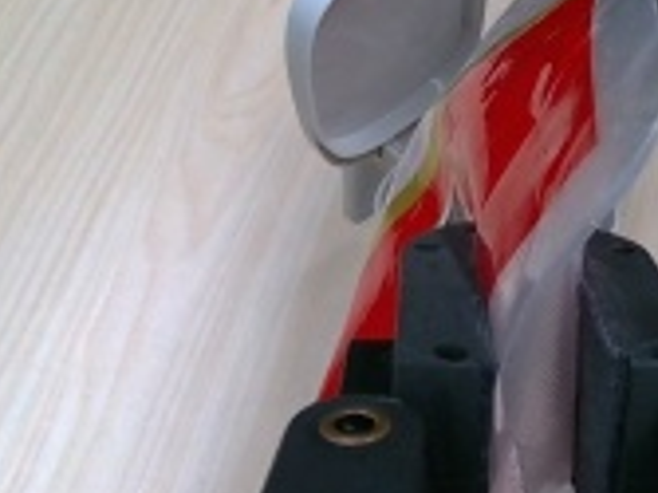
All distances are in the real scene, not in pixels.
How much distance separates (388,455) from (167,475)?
0.985 ft

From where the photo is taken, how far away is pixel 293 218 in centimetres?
41.4

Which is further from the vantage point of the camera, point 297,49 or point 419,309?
point 297,49

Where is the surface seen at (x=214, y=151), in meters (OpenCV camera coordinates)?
(-0.054, -0.046, 0.437)

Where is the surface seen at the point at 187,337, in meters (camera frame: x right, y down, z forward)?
(-0.060, 0.040, 0.386)

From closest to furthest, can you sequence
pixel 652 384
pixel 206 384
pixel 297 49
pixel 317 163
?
pixel 652 384 → pixel 297 49 → pixel 206 384 → pixel 317 163

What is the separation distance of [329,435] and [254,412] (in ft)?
0.974

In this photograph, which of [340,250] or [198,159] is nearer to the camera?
[340,250]

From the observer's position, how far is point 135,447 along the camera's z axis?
362 millimetres

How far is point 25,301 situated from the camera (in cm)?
40.1

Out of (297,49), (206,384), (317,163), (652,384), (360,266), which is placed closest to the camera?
(652,384)

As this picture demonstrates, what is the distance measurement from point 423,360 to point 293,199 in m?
0.340

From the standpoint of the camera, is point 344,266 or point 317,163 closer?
point 344,266

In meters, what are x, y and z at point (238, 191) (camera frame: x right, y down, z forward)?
(-0.041, -0.026, 0.424)

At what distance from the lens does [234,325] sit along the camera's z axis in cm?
38.7

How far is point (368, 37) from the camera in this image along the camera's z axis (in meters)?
0.268

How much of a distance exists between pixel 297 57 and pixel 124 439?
190mm

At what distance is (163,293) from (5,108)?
0.453 ft

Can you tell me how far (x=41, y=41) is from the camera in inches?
18.94

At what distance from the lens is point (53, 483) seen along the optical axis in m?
0.357

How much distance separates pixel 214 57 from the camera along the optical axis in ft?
1.540

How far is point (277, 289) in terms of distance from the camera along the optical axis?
39.5cm

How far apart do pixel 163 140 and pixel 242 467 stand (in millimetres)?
173
